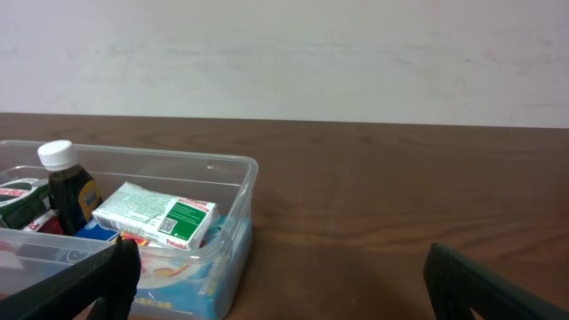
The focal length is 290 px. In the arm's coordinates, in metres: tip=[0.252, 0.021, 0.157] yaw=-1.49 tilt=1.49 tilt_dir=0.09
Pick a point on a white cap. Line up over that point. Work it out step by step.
White cap: at (56, 152)
Spot straight below the gripper: below the picture
Error right in the picture ≈ -0.220 m
Error up in the picture ≈ 0.173 m
Picture right, in the arm's axes = (cos(yaw), sin(yaw)) = (cos(-1.49), sin(-1.49)) = (0.081, -0.997)
Picture up, in the arm's axes = (-sin(yaw), cos(yaw)) = (0.997, 0.081)
Move = error right × picture right + error up × picture up = -0.220 × (0.081, -0.997) + 0.173 × (0.997, 0.081) = (0.155, 0.233) m
New position = tip + move = (0.252, 0.021) + (0.155, 0.233) = (0.407, 0.254) m
Distance to move = √(0.155² + 0.233²) = 0.280 m
Lined up already (within 0.02 m)? 0.280 ≥ 0.02, so no
